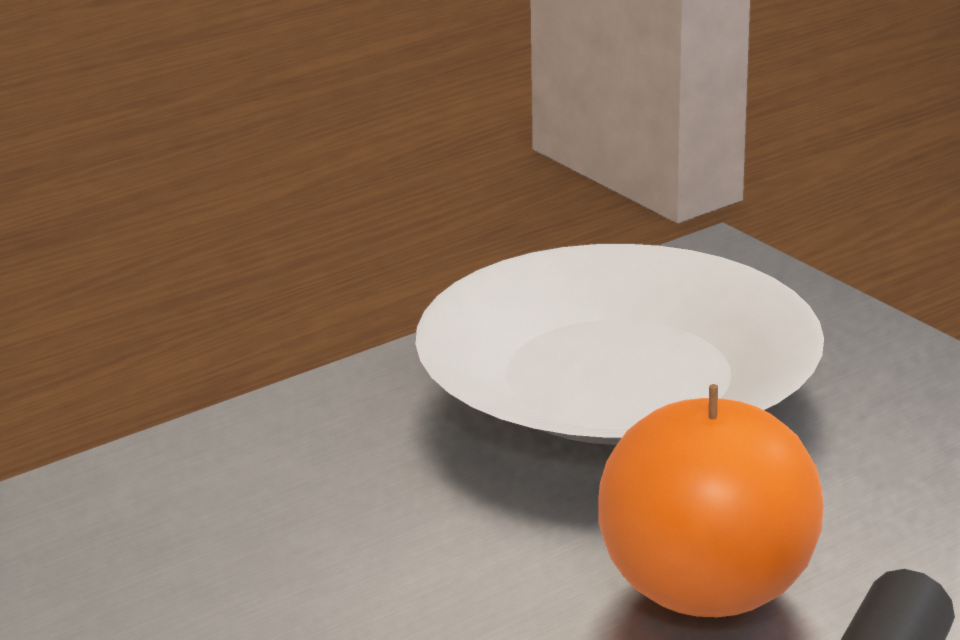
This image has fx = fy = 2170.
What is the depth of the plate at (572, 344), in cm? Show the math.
Physical size ≈ 13.8 cm
Edge pixels: (416, 344), (822, 344)
Apparent size = 822 - 416 = 406 px
Depth = focal length * physical size / apparent size = 2170 * 13.8 / 406 = 73.8 cm
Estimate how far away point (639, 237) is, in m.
2.960
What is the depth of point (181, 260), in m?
2.931
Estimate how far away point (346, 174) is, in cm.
317.0
